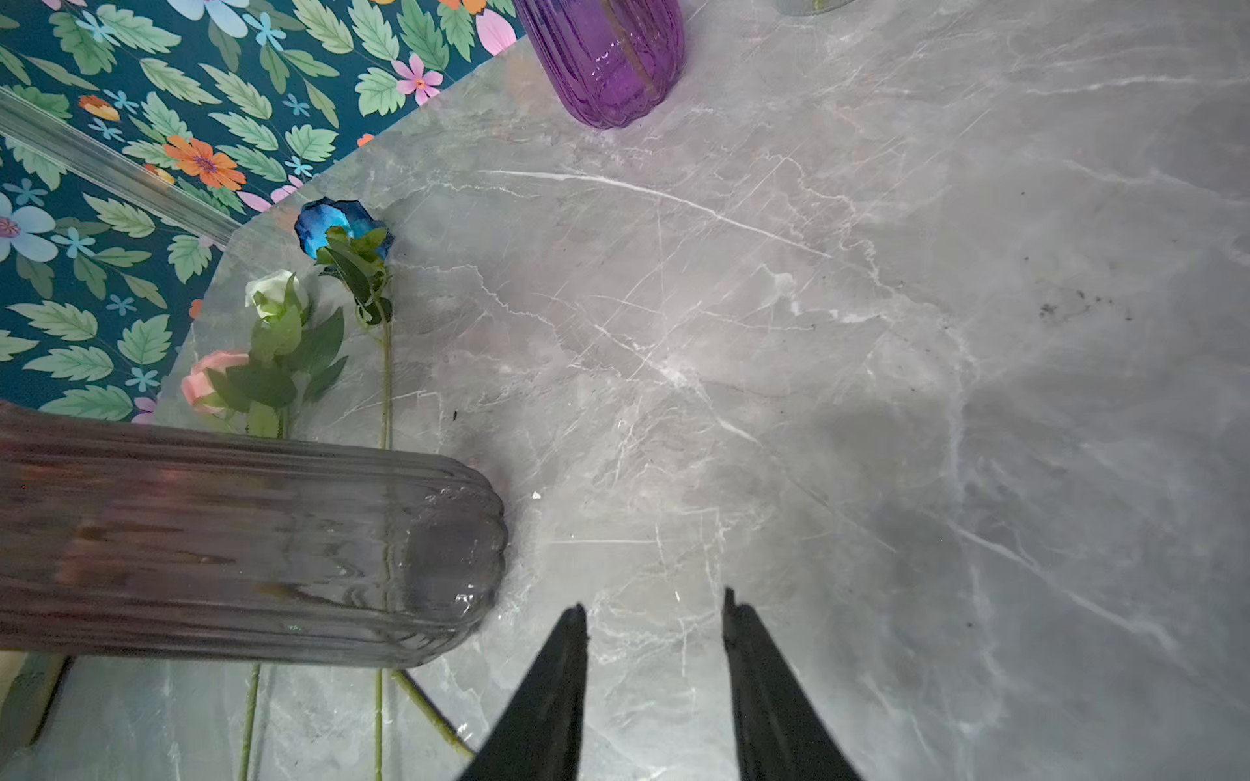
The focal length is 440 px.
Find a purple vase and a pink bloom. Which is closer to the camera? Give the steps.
Purple vase: at (609, 47), depth ≈ 30.5 cm
Pink bloom: at (197, 386), depth ≈ 43.4 cm
Depths: 30.5 < 43.4
Answer: purple vase
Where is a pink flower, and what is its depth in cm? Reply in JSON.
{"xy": [418, 82], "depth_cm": 55.3}
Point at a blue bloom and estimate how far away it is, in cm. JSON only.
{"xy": [267, 36], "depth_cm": 50.7}
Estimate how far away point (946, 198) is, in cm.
20.9
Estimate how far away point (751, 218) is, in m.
0.255
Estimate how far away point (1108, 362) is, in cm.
16.1
